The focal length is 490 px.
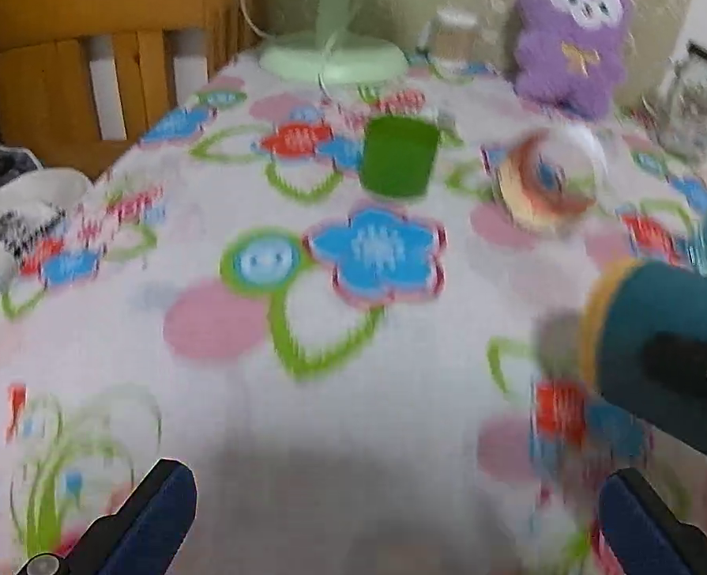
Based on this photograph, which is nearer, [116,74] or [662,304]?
[662,304]

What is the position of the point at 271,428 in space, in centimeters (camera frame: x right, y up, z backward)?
(-3.6, -5.9, -19.9)

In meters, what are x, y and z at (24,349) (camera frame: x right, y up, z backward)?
(-0.176, -0.029, -0.214)

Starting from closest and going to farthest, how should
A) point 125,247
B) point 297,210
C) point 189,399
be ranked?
point 189,399 < point 125,247 < point 297,210

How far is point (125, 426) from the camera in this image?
0.192m

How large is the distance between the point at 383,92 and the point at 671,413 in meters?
0.428

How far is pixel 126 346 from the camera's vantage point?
0.223 m

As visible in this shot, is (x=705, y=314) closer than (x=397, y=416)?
Yes

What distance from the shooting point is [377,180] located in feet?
1.062

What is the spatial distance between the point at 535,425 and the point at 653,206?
28.3cm

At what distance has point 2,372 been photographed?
20.2cm

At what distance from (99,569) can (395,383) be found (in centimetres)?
16.8

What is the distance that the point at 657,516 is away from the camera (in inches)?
3.00

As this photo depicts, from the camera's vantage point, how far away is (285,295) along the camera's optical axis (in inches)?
10.09

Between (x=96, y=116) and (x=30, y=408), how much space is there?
0.690 m

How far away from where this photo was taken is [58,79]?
25.43 inches

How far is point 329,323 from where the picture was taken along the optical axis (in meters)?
0.244

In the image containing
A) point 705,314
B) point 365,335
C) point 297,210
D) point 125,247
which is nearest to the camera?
point 705,314

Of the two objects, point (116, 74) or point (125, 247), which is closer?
point (125, 247)

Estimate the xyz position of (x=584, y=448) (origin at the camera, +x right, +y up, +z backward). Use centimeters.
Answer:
(10.7, -7.4, -19.9)

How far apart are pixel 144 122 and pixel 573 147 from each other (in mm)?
653

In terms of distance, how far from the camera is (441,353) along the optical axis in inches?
9.27

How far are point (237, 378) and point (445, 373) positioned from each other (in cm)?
9.8
